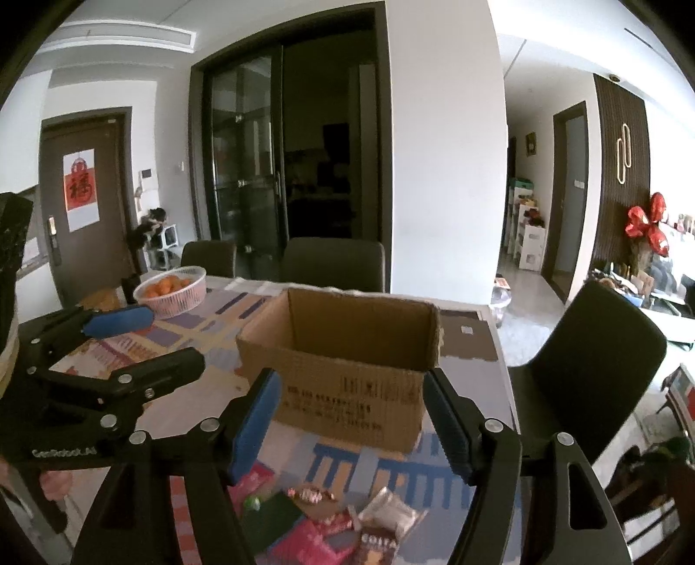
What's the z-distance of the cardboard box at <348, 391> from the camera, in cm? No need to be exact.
28 cm from the camera.
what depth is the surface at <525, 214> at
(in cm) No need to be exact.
Somewhere near 301 cm.
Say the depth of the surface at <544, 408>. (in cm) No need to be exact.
Around 56 cm.
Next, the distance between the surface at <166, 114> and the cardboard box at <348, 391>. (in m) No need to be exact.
Looks like 2.66 m.
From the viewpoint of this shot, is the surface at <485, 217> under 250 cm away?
yes
